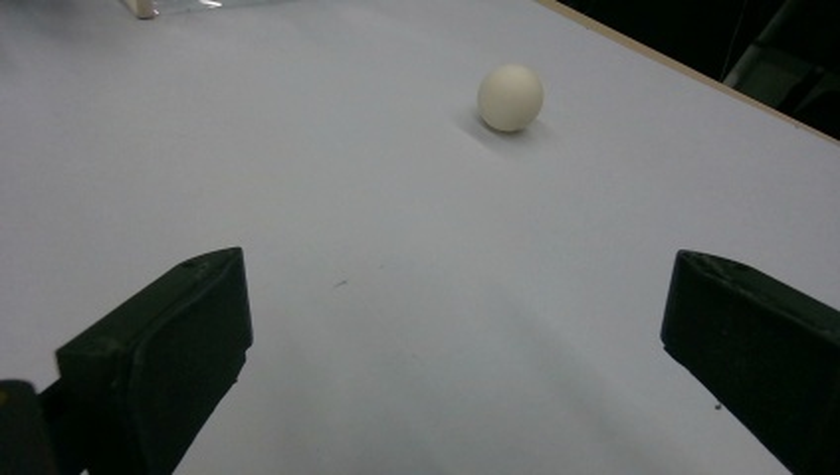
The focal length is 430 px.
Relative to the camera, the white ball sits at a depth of 9.8 inches.
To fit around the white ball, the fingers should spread 1.4 inches.
